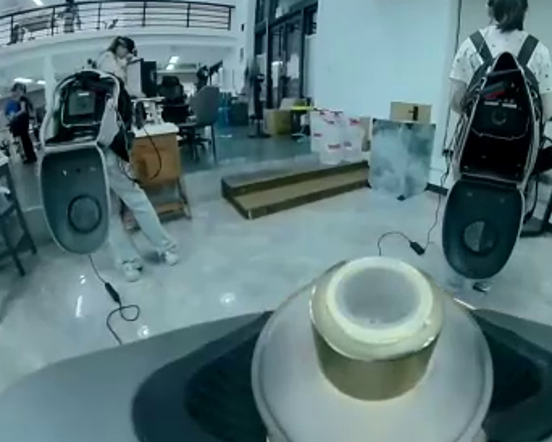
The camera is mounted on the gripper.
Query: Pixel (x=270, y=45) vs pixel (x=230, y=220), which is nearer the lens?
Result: Pixel (x=230, y=220) is nearer.
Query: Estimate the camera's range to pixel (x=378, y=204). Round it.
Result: I'd say 2.2 metres.
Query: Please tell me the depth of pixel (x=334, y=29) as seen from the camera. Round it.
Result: 3.0 metres or so.
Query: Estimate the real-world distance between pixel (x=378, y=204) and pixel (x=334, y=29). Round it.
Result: About 2.9 metres apart.
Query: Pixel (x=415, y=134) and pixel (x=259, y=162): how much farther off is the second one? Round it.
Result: It's 0.8 metres deeper.
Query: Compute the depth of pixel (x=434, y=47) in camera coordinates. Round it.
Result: About 1.8 metres from the camera.
